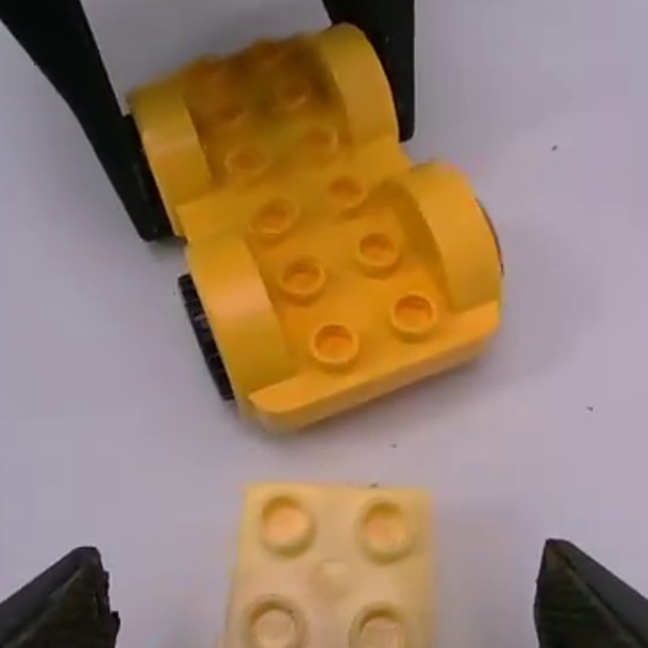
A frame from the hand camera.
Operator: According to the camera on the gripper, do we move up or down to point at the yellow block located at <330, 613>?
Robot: down
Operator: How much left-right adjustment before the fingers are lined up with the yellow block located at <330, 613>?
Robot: right 0.1 centimetres
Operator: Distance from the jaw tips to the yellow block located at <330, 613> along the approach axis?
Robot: 0.7 centimetres
